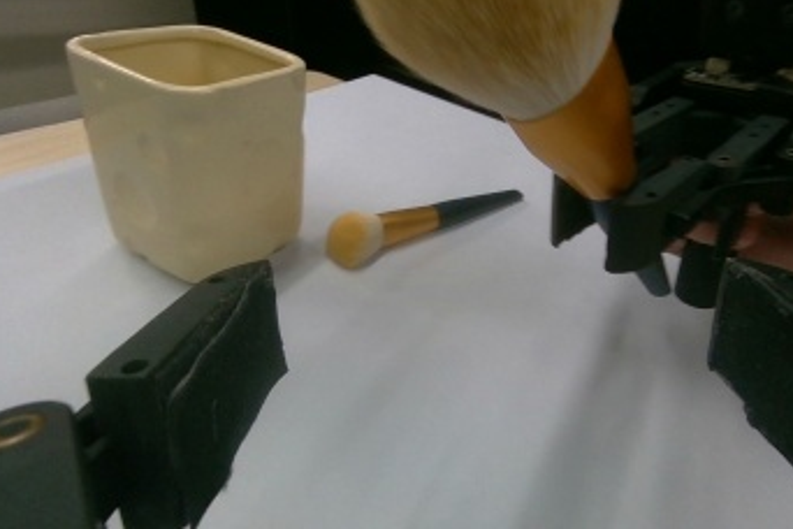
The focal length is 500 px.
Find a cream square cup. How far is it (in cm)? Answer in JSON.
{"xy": [191, 93], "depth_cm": 19.9}
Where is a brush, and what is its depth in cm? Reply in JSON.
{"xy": [362, 233], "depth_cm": 29.3}
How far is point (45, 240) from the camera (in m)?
0.271
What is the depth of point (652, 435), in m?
0.239
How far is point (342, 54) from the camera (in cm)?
126.0
